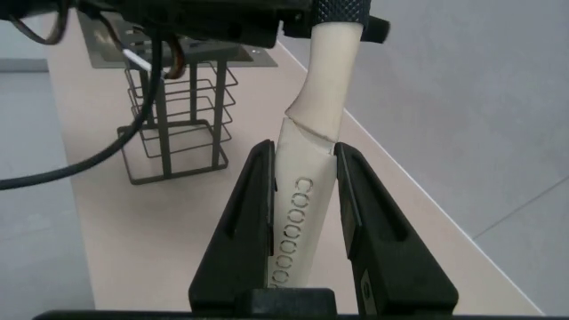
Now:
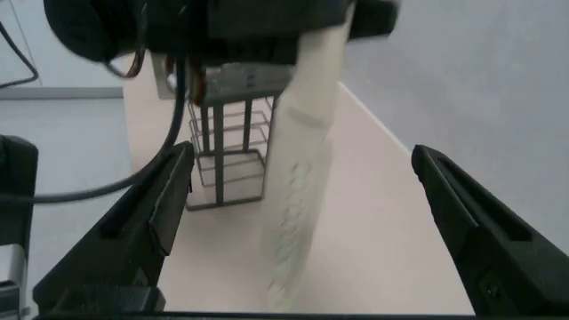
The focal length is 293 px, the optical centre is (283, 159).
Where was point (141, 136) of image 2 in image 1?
[73, 108]
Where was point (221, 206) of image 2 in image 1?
[170, 178]
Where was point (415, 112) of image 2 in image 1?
[361, 80]
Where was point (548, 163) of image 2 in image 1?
[472, 123]
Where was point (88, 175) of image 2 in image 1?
[14, 160]
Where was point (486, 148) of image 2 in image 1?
[423, 112]
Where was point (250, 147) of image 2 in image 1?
[198, 117]
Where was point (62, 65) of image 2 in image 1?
out of view
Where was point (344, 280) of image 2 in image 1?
hidden
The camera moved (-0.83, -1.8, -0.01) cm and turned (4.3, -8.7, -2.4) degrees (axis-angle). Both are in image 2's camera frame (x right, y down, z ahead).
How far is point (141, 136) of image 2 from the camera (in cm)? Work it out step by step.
Match in image 1: (73, 108)
Lens distortion: small
With the camera's turn undone = (73, 108) rotated by (-4.3, 8.7, 2.4) degrees = (137, 127)
Shift in y = 127 - 136 = -9 px, too small to triangulate
Depth by eye ≈ 55.0 cm
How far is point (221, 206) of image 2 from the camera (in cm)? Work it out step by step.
Match in image 1: (170, 178)
Lens distortion: small
With the camera's turn undone = (170, 178) rotated by (-4.3, 8.7, 2.4) degrees = (217, 195)
Shift in y = 195 - 206 = -11 px
Pixels from centre = 195 - 159 = 36 px
Depth = (focal length * move down - pixels from centre * move ahead) / shift = (293 * (-1.8) - 36 * (-0.01)) / (-11) = (-527.4 - (-0.36)) / (-11) = -527.04 / (-11) = 47.9 cm
